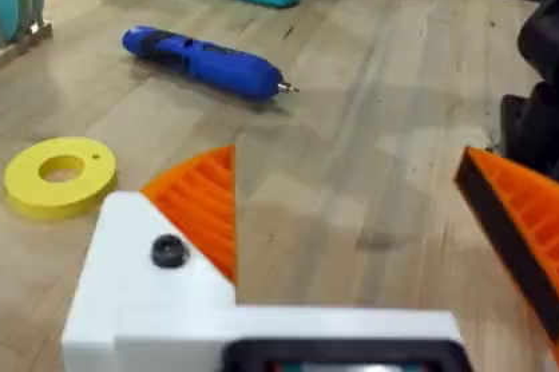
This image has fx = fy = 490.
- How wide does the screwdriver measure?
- Around 46 millimeters, I'd say.
